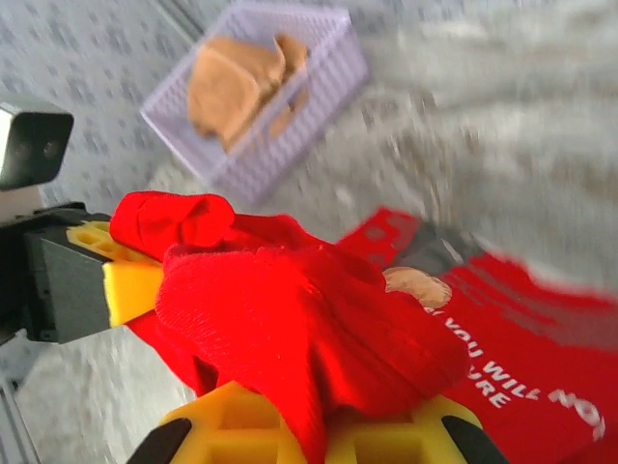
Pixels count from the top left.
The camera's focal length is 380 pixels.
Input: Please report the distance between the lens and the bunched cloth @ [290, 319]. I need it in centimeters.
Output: approximately 6.3 centimeters
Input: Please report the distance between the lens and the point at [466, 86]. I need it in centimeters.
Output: approximately 38.9 centimeters
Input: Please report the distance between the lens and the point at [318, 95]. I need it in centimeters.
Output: approximately 43.5 centimeters
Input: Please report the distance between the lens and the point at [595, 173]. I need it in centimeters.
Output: approximately 28.1 centimeters
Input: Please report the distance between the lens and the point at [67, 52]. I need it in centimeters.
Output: approximately 61.4 centimeters
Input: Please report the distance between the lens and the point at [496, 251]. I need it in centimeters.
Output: approximately 29.4 centimeters
